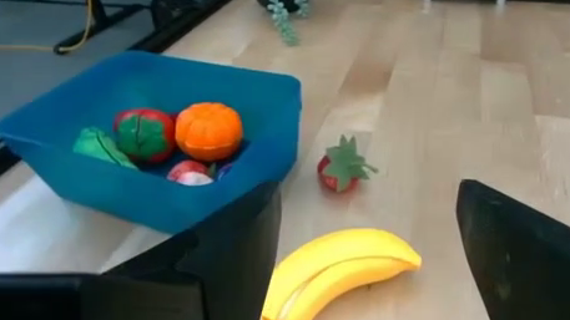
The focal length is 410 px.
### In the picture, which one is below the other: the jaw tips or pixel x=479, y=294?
pixel x=479, y=294

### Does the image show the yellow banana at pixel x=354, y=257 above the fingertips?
nope

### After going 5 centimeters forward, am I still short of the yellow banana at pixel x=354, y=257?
yep

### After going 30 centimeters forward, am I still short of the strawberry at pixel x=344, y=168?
nope

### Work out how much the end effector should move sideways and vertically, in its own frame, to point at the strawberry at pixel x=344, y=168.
0.4 centimeters left, then 6.7 centimeters down

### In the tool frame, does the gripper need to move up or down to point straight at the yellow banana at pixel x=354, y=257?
down

